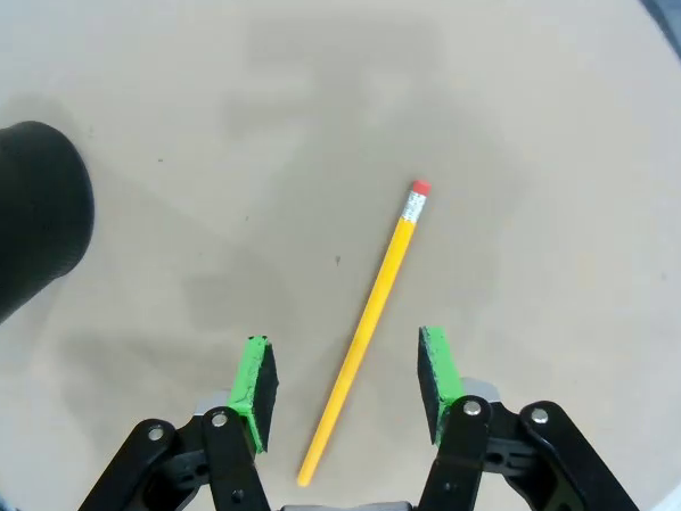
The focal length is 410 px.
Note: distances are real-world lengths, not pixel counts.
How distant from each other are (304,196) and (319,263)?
3.0cm

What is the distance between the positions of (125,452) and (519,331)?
0.607 feet

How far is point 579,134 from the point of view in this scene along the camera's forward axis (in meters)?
0.164

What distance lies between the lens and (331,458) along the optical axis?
0.724ft

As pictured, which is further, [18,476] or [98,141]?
[18,476]

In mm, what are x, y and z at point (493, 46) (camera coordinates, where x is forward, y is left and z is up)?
(150, -64, 88)

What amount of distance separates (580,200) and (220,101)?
0.552ft

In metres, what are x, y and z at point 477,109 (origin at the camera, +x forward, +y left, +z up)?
(0.159, -0.057, 0.061)

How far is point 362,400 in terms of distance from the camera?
0.206 meters

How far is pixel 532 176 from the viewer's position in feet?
0.558

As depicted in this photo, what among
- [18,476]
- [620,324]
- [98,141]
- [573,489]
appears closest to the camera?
[573,489]

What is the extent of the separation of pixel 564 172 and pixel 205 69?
6.41 inches

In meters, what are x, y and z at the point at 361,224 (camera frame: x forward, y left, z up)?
(0.174, -0.009, 0.013)

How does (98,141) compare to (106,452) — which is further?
(106,452)

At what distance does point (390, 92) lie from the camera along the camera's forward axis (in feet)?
0.510

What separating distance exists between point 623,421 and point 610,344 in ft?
0.283

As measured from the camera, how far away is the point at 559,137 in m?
0.164

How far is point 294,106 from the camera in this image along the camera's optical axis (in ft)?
0.510

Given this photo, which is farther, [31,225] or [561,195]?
[561,195]

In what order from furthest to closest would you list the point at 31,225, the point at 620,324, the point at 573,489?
the point at 620,324 > the point at 31,225 > the point at 573,489

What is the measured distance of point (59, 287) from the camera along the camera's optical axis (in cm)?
17.5

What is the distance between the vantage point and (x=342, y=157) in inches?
6.45

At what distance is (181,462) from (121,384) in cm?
13.5
